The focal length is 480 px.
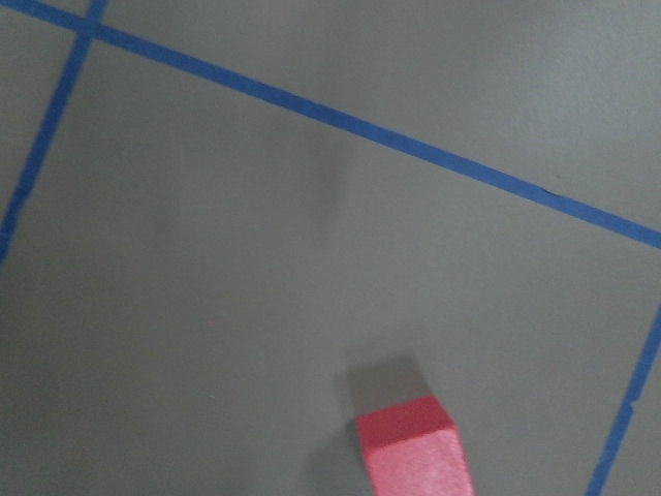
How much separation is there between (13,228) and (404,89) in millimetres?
253

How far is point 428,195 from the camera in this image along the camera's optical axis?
0.298m

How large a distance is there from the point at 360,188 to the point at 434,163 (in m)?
0.048

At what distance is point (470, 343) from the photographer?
0.986 feet

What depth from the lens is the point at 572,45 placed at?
11.79 inches

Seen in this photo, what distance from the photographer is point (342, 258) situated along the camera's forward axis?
0.297 m

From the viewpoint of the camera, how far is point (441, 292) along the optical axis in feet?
0.982

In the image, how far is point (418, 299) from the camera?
299 millimetres

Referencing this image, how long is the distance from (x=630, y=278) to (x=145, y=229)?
305mm

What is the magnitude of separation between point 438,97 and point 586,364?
19.2 cm

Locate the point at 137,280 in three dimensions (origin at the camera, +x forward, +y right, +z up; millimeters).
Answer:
(293, -118, -19)

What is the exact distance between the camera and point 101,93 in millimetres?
290

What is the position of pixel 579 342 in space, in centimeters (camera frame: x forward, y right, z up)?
(30.3, 15.8, -5.9)

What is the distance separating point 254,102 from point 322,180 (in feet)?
0.206

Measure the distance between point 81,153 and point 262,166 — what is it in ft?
0.361

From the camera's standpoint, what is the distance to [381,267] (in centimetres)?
29.8

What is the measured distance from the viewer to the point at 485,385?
0.301 m

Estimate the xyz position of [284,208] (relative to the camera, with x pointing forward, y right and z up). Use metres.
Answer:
(0.295, -0.028, 0.026)
